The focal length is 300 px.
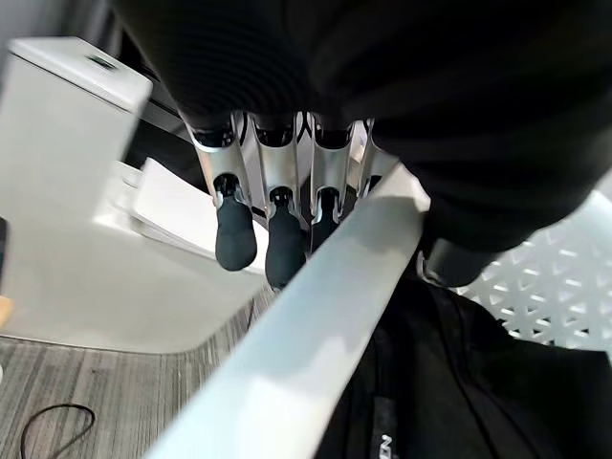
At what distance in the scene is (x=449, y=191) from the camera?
2.81 inches

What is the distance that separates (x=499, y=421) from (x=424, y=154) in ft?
0.495

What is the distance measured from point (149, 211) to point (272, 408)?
0.646 m

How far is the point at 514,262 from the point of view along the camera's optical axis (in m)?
0.236

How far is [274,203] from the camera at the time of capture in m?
0.121

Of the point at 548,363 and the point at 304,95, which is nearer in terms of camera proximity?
the point at 304,95

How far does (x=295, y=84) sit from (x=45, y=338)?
84.7cm

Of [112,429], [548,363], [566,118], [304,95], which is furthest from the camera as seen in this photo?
[112,429]

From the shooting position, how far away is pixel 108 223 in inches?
22.26

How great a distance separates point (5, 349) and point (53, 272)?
0.209m

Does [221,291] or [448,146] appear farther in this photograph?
[221,291]

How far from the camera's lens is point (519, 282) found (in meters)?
0.235

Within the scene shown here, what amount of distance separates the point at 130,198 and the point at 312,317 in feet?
2.269

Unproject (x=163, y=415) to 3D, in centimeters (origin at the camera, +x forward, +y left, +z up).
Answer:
(68.5, 34.2, -38.4)

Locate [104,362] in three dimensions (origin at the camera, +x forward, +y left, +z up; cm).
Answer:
(70.2, 48.9, -27.0)

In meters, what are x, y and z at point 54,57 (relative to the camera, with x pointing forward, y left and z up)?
(0.424, 0.375, 0.279)

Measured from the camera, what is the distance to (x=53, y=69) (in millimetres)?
423

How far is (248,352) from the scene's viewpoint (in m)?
0.072

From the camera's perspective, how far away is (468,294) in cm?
24.9

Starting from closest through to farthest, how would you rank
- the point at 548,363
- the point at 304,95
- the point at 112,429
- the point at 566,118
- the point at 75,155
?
the point at 566,118
the point at 304,95
the point at 548,363
the point at 75,155
the point at 112,429

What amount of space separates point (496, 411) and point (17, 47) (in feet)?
2.192

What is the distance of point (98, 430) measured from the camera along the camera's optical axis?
0.592m

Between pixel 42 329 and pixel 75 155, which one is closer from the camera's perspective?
pixel 75 155
